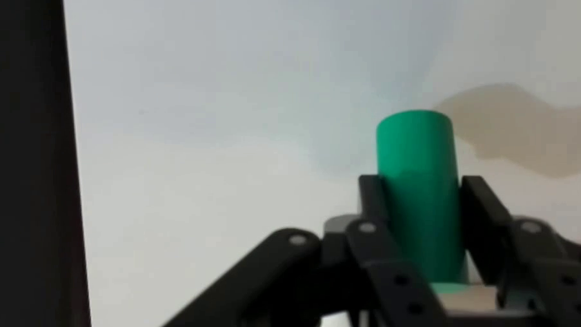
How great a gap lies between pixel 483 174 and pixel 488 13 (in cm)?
9.0

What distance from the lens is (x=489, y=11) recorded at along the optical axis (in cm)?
17.9

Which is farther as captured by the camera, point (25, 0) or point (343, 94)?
point (343, 94)

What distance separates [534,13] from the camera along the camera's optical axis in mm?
184

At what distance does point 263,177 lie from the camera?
0.21 metres

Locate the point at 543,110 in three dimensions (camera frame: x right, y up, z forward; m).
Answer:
(0.122, 0.026, 0.219)

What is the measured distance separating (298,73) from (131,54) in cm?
5.8

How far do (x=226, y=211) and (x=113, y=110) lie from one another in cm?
6.7

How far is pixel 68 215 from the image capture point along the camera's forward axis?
0.20m

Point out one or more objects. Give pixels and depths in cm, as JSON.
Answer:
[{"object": "green block", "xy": [416, 147], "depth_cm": 16.0}]

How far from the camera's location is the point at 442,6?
173 millimetres

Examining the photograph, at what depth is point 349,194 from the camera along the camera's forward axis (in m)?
0.22

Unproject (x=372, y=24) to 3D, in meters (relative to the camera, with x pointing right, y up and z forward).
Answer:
(0.030, 0.051, 0.172)

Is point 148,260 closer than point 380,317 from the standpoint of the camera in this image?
No

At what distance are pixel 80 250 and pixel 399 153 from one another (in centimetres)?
14.2

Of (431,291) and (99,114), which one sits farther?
(99,114)

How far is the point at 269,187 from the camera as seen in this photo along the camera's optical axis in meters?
0.21

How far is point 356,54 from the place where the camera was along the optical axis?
0.18m
